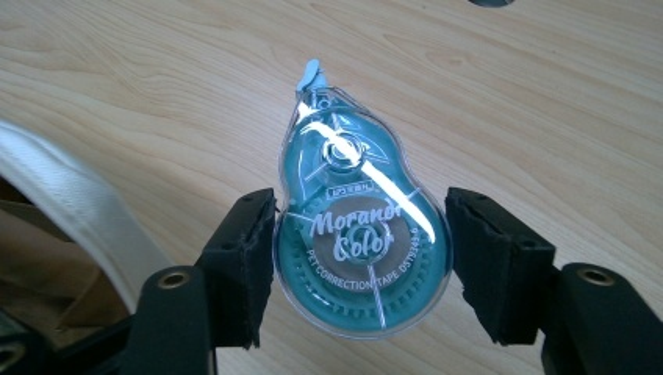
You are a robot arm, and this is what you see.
Input: Where along the depth axis is the surface at x=363, y=249, counting from the camera in cm?
Output: Roughly 8.0 cm.
Input: Where along the depth axis is the teal correction tape dispenser @ x=352, y=227, counting from the camera in cm?
Output: Roughly 8.0 cm.
Input: Where along the depth axis is the surface at x=204, y=186, counting from the camera in cm?
Output: Roughly 21.9 cm.
